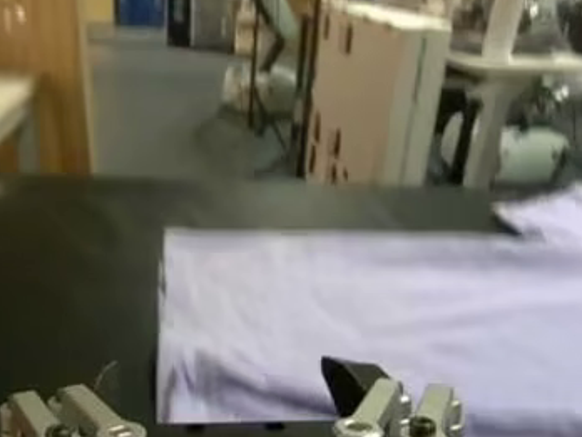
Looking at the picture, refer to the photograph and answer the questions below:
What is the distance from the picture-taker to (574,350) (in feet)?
1.264

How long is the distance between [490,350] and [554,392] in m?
0.043

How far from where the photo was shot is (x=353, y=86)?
155.8cm

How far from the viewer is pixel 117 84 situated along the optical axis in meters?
4.405

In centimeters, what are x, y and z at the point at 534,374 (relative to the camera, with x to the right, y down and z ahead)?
(14.6, 9.5, 35.6)

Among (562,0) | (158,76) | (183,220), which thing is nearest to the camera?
(183,220)

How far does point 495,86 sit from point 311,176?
0.683 metres

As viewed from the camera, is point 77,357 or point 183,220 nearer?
point 77,357

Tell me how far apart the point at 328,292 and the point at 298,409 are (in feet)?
0.425

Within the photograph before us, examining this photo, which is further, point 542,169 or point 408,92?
point 542,169

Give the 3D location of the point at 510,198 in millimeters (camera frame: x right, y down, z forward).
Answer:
(228, -20, 623)

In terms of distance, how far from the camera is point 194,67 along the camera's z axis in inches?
203.09

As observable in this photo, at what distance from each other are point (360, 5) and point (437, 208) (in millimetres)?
1194

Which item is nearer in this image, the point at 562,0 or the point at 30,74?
the point at 30,74

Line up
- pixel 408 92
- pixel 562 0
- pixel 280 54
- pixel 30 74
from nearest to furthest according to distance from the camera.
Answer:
pixel 30 74 → pixel 408 92 → pixel 562 0 → pixel 280 54

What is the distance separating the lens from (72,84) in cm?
99.7

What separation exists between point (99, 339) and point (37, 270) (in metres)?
0.101

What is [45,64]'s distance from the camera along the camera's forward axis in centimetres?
102.5

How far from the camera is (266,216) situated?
0.523 meters

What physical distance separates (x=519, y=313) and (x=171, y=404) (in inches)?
10.37

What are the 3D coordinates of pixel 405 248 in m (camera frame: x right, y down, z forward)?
(0.093, 0.026, 0.481)

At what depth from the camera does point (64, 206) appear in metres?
0.499

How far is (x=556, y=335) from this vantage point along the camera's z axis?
1.308 feet
